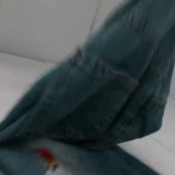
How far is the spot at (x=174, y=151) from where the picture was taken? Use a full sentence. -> From the look of it, the spot at (x=174, y=151) is 17.7 inches from the camera.
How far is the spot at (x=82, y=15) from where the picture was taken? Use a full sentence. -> From the look of it, the spot at (x=82, y=15) is 35.0 inches from the camera.
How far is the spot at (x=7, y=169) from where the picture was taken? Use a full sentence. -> From the look of it, the spot at (x=7, y=169) is 9.5 inches from the camera.
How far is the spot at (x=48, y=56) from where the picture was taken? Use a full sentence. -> From the look of it, the spot at (x=48, y=56) is 34.7 inches from the camera.
